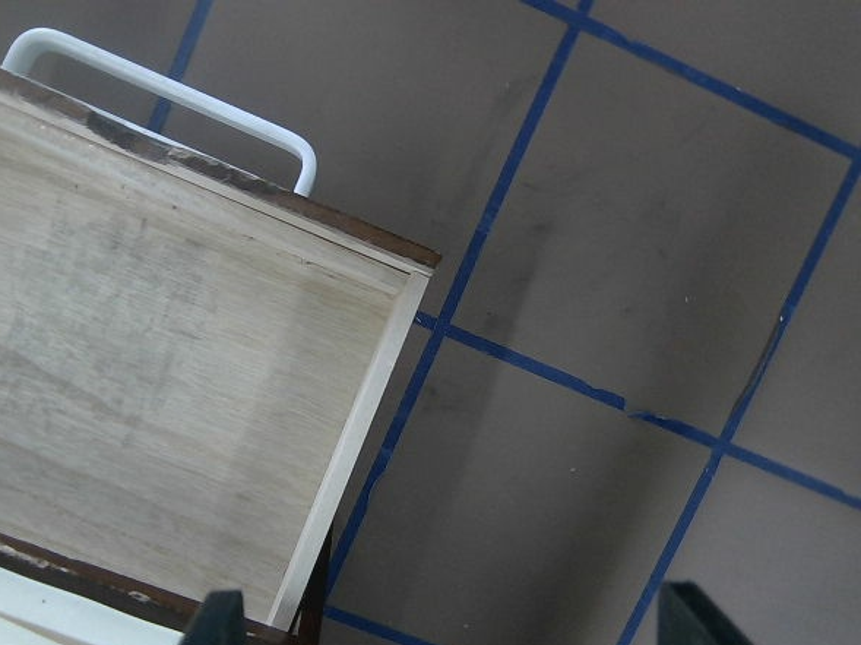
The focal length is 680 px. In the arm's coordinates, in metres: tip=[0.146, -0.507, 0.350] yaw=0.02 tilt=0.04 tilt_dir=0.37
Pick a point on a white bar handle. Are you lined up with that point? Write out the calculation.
White bar handle: at (40, 40)
Going straight down, the gripper lands at: (395, 393)
Gap right in the image ≈ -0.183 m
Gap up in the image ≈ 0.204 m
Image right, in the arm's axes = (cos(yaw), sin(yaw)) = (cos(0.02), sin(0.02)) = (1.000, 0.020)
Image up, in the arm's axes = (-sin(yaw), cos(yaw)) = (-0.020, 1.000)
Move = gap right × image right + gap up × image up = -0.183 × (1.000, 0.020) + 0.204 × (-0.020, 1.000) = (-0.187, 0.200) m
Goal = tip + move = (0.146, -0.507) + (-0.187, 0.200) = (-0.041, -0.307) m
Distance to move = √((-0.187)² + 0.200²) = 0.274 m
Lined up (within 0.02 m)? 0.274 ≥ 0.02, so no
